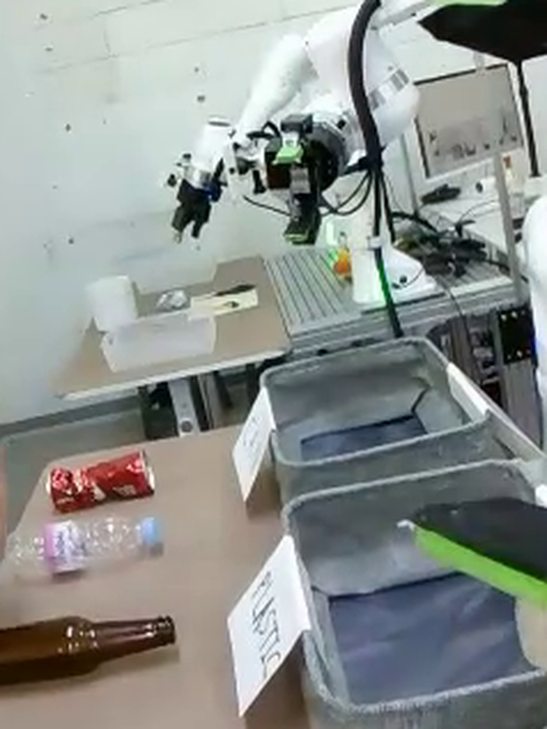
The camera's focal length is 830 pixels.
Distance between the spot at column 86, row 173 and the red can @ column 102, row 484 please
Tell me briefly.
1.87 m or so.

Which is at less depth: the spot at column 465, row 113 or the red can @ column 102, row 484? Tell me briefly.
The red can @ column 102, row 484 is closer.

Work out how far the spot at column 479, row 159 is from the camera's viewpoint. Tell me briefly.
Somewhere near 2.10 m.

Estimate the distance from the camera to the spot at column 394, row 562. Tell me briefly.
That's 0.69 m.

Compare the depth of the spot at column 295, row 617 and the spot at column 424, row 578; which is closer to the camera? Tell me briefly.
The nearer one is the spot at column 295, row 617.

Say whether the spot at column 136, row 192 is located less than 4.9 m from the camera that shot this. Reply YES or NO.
YES

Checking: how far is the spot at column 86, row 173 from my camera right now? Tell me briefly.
2.58 m from the camera.

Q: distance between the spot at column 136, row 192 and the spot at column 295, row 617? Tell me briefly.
2.25 m

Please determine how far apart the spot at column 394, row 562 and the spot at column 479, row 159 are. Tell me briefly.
They're about 1.64 m apart.

